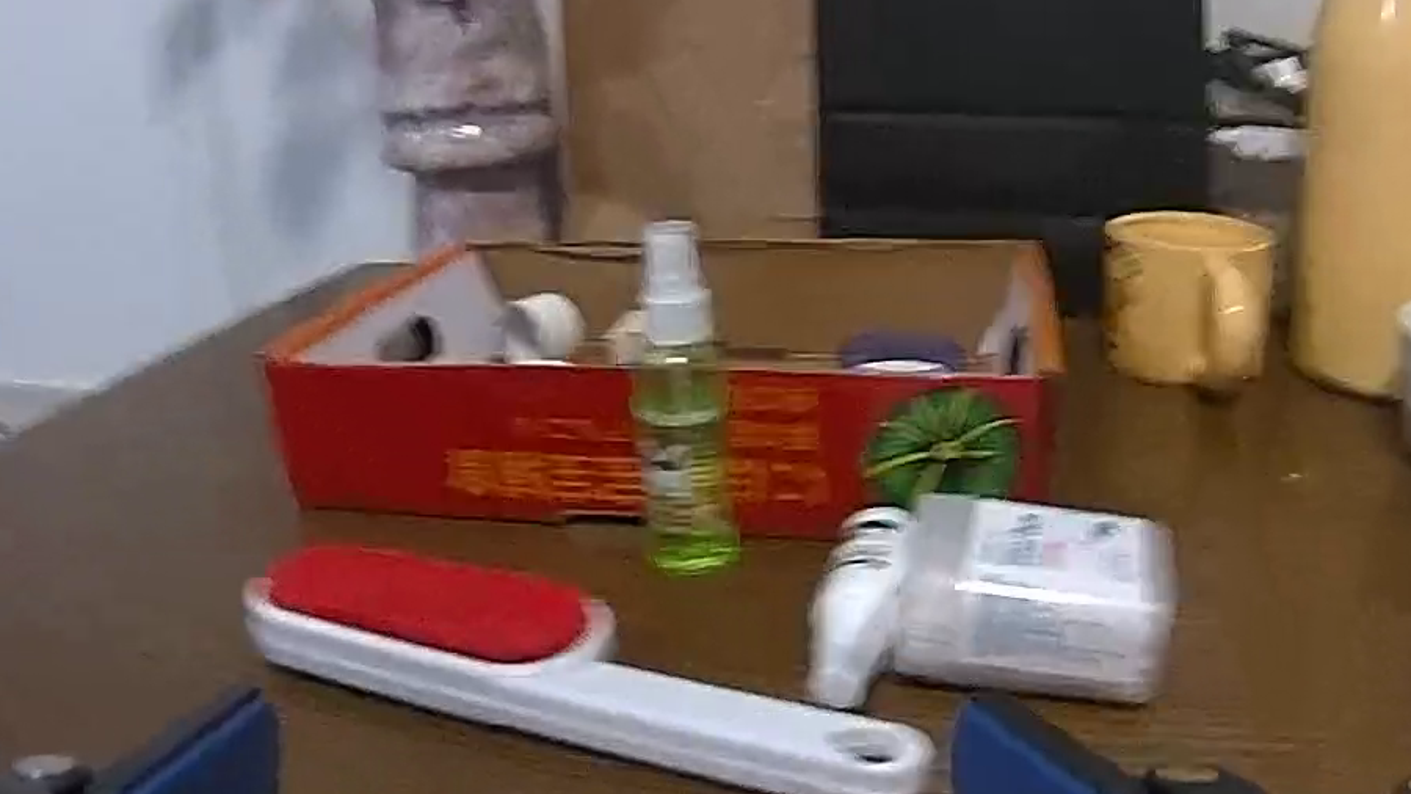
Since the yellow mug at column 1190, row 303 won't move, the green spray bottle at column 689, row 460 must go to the right in the image to meet it.
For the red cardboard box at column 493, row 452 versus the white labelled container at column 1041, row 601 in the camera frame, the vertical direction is up.
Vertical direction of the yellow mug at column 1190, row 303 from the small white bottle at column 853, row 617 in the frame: up
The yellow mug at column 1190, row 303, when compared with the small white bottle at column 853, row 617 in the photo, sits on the right.
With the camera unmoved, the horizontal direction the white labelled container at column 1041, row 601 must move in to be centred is left.
